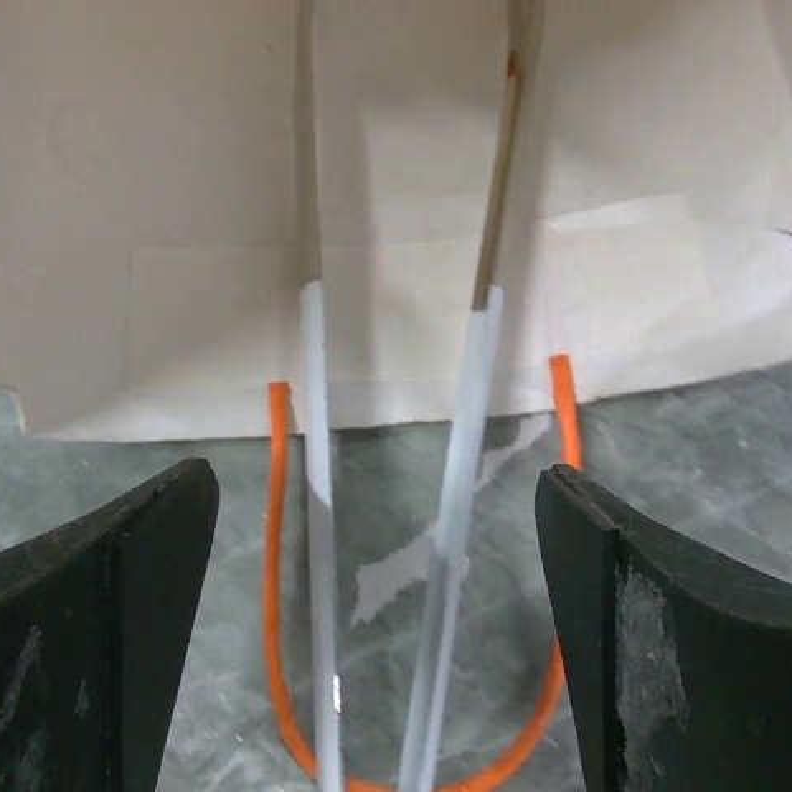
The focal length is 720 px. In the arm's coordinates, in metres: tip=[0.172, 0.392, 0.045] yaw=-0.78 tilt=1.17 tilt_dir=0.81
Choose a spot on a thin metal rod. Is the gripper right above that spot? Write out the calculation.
Thin metal rod: at (484, 320)
Where the gripper would land: (388, 508)
Error right in the image ~ 0.026 m
Error up in the image ~ 0.050 m
Image right, in the arm's axes = (cos(yaw), sin(yaw)) = (cos(-0.78), sin(-0.78)) = (0.711, -0.703)
Image up, in the arm's axes = (-sin(yaw), cos(yaw)) = (0.703, 0.711)
Move = error right * image right + error up * image up = 0.026 * (0.711, -0.703) + 0.050 * (0.703, 0.711) = (0.054, 0.017) m
Target = tip + move = (0.172, 0.392) + (0.054, 0.017) = (0.226, 0.409) m
Length of the move = sqrt(0.054**2 + 0.017**2) = 0.057 m
Lined up (within 0.02 m)? 0.057 >= 0.02, so no
